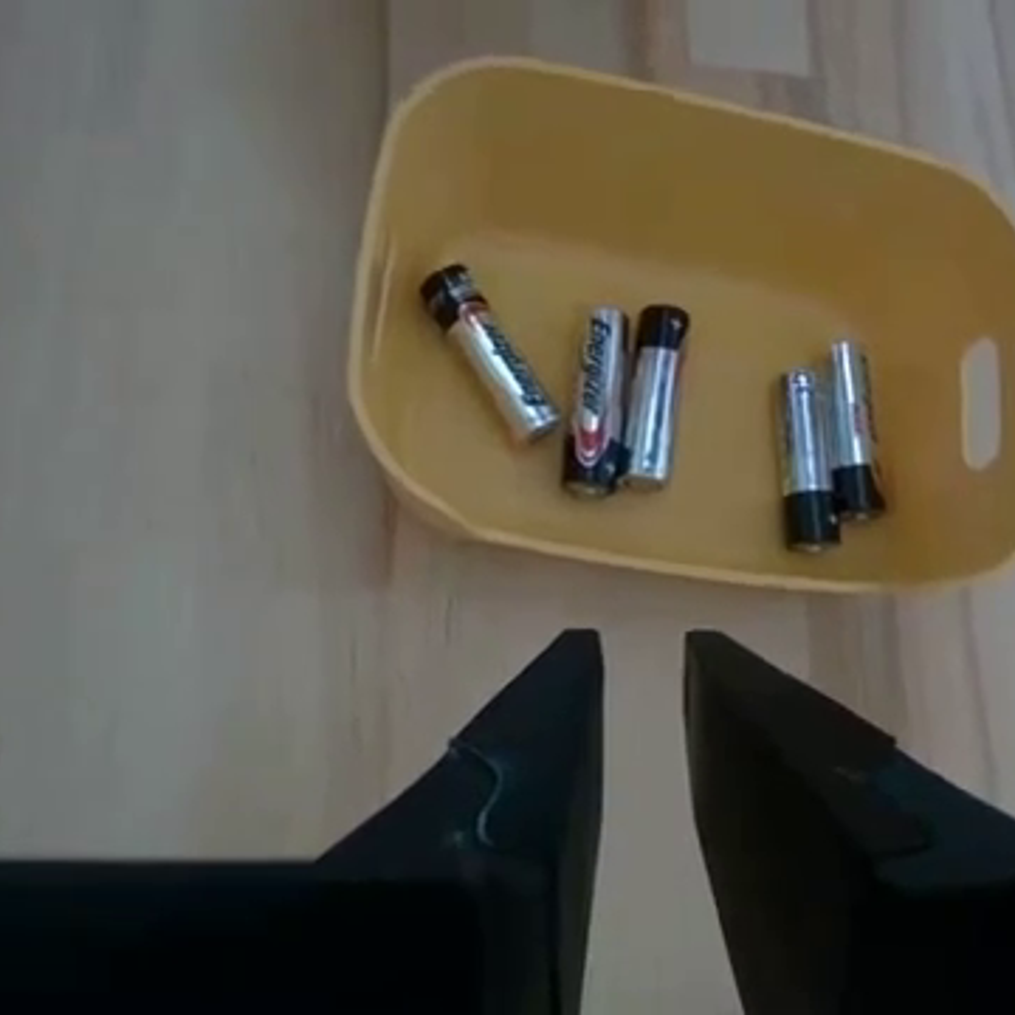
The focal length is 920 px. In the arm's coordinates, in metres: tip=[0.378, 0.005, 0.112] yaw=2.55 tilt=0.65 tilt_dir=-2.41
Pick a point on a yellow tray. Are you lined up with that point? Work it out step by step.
Yellow tray: at (610, 193)
Spot straight below the gripper: (498, 719)
Offset right in the image ≈ 0.024 m
Offset up in the image ≈ 0.132 m
Image right, in the arm's axes = (cos(yaw), sin(yaw)) = (cos(2.55), sin(2.55)) = (-0.830, 0.558)
Image up, in the arm's axes = (-sin(yaw), cos(yaw)) = (-0.558, -0.830)
Move = offset right * image right + offset up * image up = 0.024 * (-0.830, 0.558) + 0.132 * (-0.558, -0.830) = (-0.094, -0.096) m
Target = tip + move = (0.378, 0.005) + (-0.094, -0.096) = (0.284, -0.091) m
Distance to move = sqrt((-0.094)^2 + (-0.096)^2) = 0.134 m
Lined up (within 0.02 m)? 0.134 >= 0.02, so no
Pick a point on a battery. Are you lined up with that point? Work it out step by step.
Battery: at (460, 311)
Spot straight below the gripper: (498, 719)
Offset right in the image ≈ -0.013 m
Offset up in the image ≈ 0.101 m
Image right, in the arm's axes = (cos(yaw), sin(yaw)) = (cos(2.55), sin(2.55)) = (-0.830, 0.558)
Image up, in the arm's axes = (-sin(yaw), cos(yaw)) = (-0.558, -0.830)
Move = offset right * image right + offset up * image up = -0.013 * (-0.830, 0.558) + 0.101 * (-0.558, -0.830) = (-0.046, -0.091) m
Target = tip + move = (0.378, 0.005) + (-0.046, -0.091) = (0.332, -0.086) m
Distance to move = sqrt((-0.046)^2 + (-0.091)^2) = 0.102 m
Lined up (within 0.02 m)? 0.102 >= 0.02, so no
